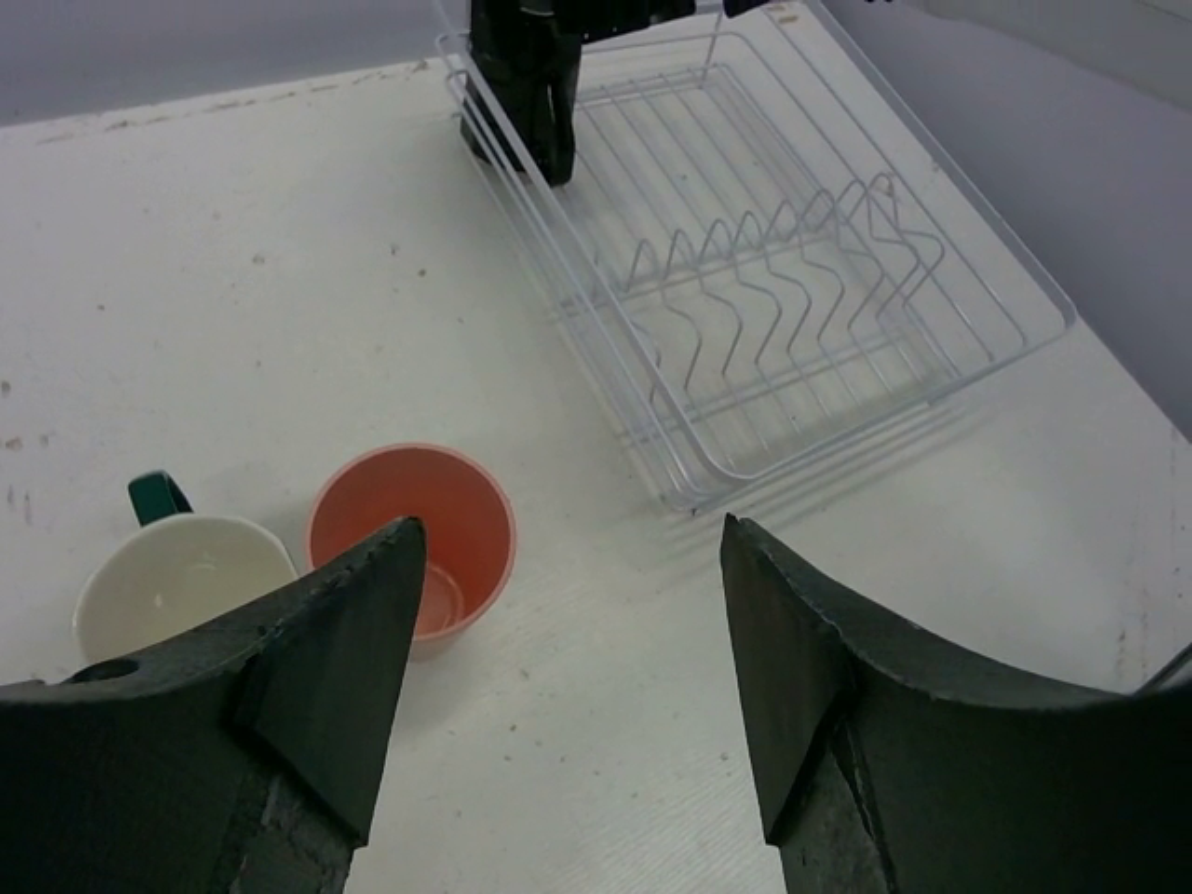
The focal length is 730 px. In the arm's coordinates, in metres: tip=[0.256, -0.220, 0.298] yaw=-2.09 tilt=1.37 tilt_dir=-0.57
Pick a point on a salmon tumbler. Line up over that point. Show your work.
Salmon tumbler: at (466, 522)
Spot straight below the gripper: (473, 757)
Gap right in the picture: about -0.017 m
Gap up in the picture: about 0.098 m
Picture right, in the arm's axes = (cos(yaw), sin(yaw)) = (cos(-2.09), sin(-2.09)) = (-0.496, -0.868)
Picture up, in the arm's axes = (-sin(yaw), cos(yaw)) = (0.868, -0.496)
Move = gap right * picture right + gap up * picture up = -0.017 * (-0.496, -0.868) + 0.098 * (0.868, -0.496) = (0.093, -0.034) m
Target = tip + move = (0.256, -0.220) + (0.093, -0.034) = (0.349, -0.254) m
Distance to move = sqrt(0.093^2 + (-0.034)^2) = 0.099 m
Lined up to begin with (within 0.02 m)? 0.099 >= 0.02, so no
